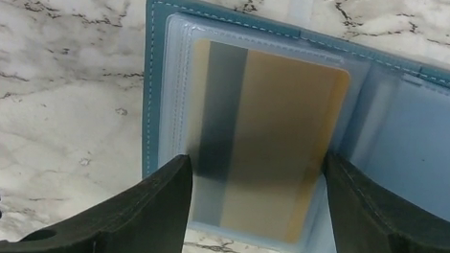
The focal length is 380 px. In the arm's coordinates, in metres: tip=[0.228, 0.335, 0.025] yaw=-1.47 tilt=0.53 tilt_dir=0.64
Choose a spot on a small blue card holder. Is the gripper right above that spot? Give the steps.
Small blue card holder: pixel (430, 125)
Going straight down, the gripper lands at: (261, 159)
Offset right in the picture ≈ 0.061 m
Offset up in the picture ≈ 0.022 m
Picture right, in the arm's axes = (cos(yaw), sin(yaw)) = (cos(-1.47), sin(-1.47)) = (0.101, -0.995)
Picture up, in the arm's axes = (-sin(yaw), cos(yaw)) = (0.995, 0.101)
Move = offset right × picture right + offset up × picture up = 0.061 × (0.101, -0.995) + 0.022 × (0.995, 0.101) = (0.028, -0.058) m
Goal = tip + move = (0.228, 0.335) + (0.028, -0.058) = (0.256, 0.277) m
Distance to move = √(0.028² + (-0.058)²) = 0.064 m
Lined up (within 0.02 m)? 0.064 ≥ 0.02, so no
